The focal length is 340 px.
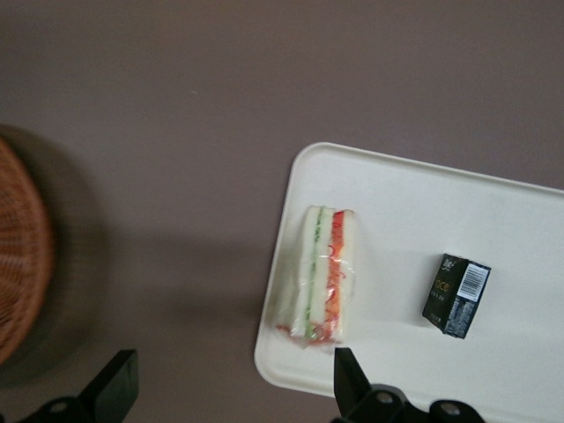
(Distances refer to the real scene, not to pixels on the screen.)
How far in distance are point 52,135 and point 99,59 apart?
9.8 cm

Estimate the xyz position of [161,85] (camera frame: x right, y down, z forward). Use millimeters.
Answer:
(-134, -143, 372)

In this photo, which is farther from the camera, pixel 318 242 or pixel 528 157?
pixel 528 157

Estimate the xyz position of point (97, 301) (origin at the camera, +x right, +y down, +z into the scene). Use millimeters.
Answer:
(-204, 94, 371)

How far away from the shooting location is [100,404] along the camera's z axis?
4.32 inches

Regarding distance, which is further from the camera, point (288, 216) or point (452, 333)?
point (288, 216)

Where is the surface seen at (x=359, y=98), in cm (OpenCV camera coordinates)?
(8.1, -12.7, 36.8)

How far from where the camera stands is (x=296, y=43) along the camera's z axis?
14.57 inches

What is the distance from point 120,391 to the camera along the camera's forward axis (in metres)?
0.125

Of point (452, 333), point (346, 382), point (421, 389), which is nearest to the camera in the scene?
point (346, 382)

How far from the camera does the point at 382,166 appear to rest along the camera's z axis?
36.5 centimetres

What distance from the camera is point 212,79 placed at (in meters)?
0.371

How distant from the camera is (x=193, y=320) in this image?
370 millimetres

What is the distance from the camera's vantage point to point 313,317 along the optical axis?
0.305 metres

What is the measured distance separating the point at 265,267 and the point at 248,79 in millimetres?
204

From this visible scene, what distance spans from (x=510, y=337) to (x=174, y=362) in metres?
0.362

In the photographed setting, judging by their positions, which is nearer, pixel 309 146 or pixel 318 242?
pixel 318 242

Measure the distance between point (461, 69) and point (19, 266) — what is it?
0.511 metres

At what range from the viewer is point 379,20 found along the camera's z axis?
368mm

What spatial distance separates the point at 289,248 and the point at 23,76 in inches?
13.69

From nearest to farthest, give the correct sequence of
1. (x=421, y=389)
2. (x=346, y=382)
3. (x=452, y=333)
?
(x=346, y=382), (x=452, y=333), (x=421, y=389)

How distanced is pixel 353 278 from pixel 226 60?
26.8 centimetres

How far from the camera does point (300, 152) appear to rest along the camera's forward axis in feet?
1.207
